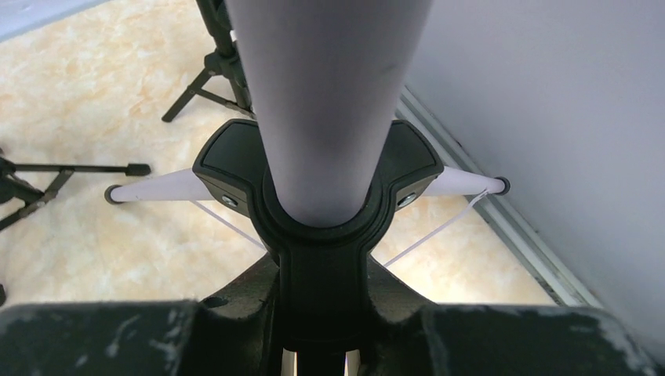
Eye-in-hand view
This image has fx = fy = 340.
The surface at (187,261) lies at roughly 13 in from the camera.
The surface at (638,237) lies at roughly 11 in from the camera.
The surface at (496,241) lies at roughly 13 in from the camera.
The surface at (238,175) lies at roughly 4 in from the camera.
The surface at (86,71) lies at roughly 16 in from the camera.
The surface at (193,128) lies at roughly 15 in from the camera.
